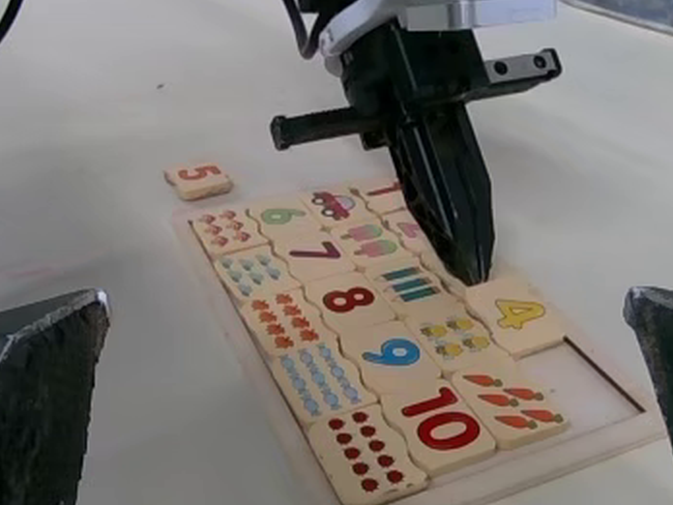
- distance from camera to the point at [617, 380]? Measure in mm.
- 277 mm.
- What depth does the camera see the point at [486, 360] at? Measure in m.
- 0.281 m.
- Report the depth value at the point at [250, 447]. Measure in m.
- 0.248 m.
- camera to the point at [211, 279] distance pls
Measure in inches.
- 12.9 in.
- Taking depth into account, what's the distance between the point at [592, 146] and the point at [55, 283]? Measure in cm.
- 30.4 cm.
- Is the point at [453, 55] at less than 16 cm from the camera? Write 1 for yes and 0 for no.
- 0
